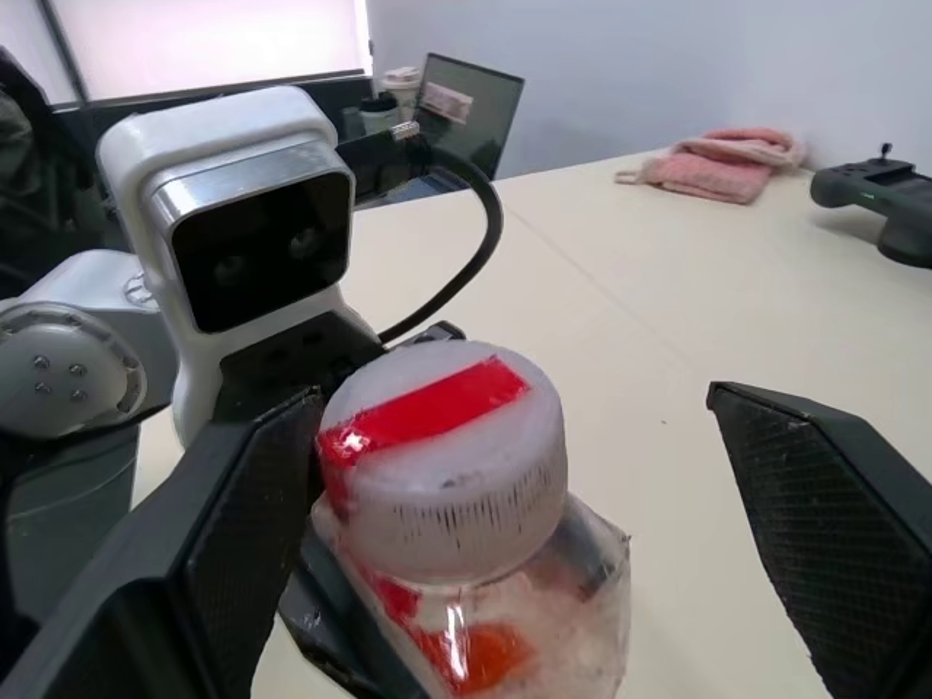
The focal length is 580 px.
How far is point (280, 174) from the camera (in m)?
0.113
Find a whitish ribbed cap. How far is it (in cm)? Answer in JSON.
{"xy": [460, 503], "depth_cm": 7.8}
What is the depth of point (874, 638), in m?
0.063
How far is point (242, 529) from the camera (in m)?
0.069
